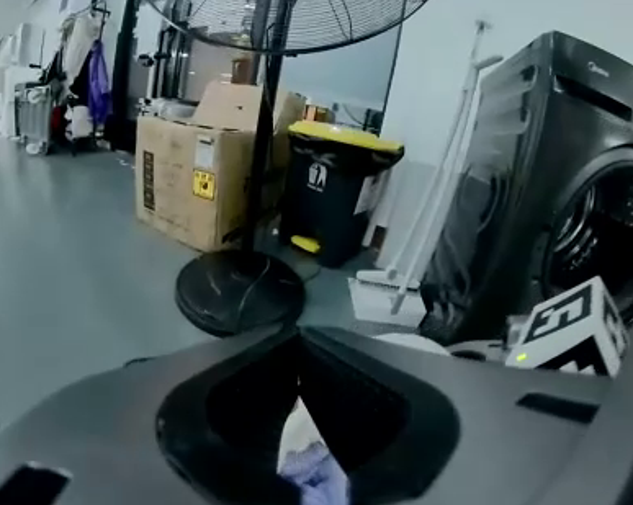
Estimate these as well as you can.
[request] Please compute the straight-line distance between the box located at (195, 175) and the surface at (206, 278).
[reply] 360 mm
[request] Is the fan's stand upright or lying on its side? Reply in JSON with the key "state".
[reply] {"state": "upright"}
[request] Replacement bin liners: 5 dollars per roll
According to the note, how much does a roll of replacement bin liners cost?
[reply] 5 dollars
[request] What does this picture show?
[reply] A gripper's-eye view of a room with a grey floor, showing a front-loading washing machine, a bin with a yellow lid, a large brown box and a fan on a stand.
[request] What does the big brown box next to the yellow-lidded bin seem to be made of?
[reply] It seems to be made of cardboard.
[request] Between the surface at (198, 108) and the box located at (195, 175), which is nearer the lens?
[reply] the box located at (195, 175)
